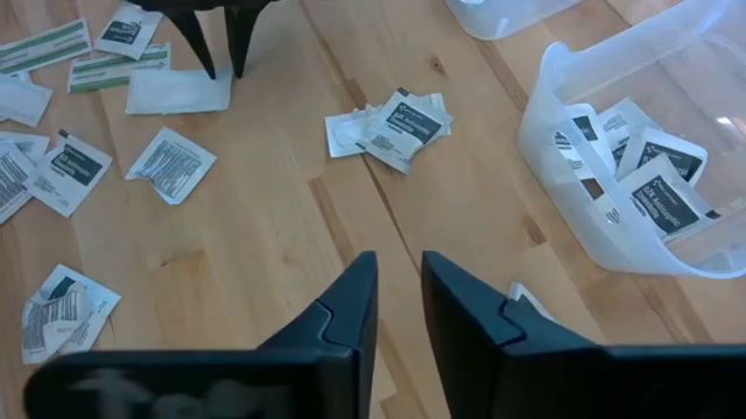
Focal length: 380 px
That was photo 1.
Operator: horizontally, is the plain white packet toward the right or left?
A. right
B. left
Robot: B.
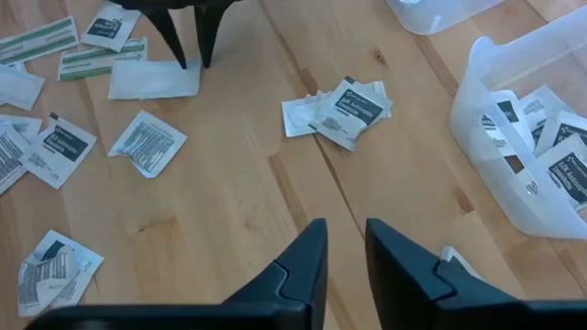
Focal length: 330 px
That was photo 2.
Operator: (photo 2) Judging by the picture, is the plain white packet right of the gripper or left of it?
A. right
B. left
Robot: B.
